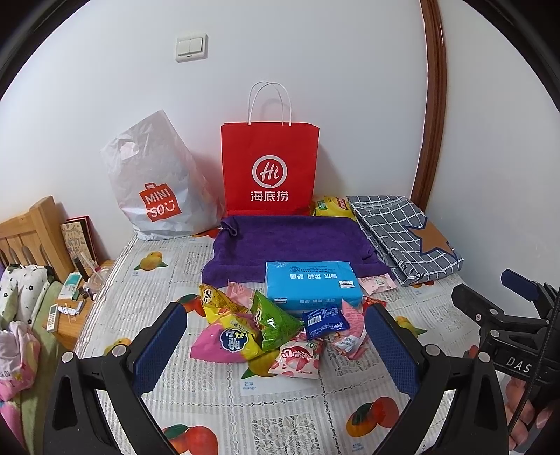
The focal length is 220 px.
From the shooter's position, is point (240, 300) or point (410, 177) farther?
point (410, 177)

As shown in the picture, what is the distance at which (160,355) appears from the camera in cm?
7.4

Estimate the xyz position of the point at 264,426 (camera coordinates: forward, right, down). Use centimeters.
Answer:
(19.4, -1.4, 22.6)

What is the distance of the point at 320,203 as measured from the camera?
23.81 inches

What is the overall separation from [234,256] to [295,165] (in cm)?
25.7

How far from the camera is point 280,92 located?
19.21 inches

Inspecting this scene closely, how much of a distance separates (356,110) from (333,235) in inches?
15.59

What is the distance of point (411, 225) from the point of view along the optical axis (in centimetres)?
56.1

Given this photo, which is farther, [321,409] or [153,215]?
[153,215]

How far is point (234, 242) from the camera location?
0.499m

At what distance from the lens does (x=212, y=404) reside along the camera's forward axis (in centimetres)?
21.2

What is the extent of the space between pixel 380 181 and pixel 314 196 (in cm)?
26.6

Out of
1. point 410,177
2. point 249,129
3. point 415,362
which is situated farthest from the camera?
point 410,177

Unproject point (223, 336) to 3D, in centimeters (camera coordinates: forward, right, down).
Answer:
(25.0, -6.7, 11.8)

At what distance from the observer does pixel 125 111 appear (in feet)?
1.412

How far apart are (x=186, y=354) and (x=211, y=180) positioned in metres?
0.487

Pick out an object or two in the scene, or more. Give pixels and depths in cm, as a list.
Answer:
- purple towel (294, 242): 52.5 cm
- green bag (271, 324): 26.8 cm
- blue tissue pack (312, 287): 32.6 cm
- folded checked cloth (406, 238): 51.9 cm
- red paper bag (270, 168): 49.4 cm
- pink-and-yellow bag (228, 341): 25.2 cm

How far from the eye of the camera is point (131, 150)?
1.108 feet
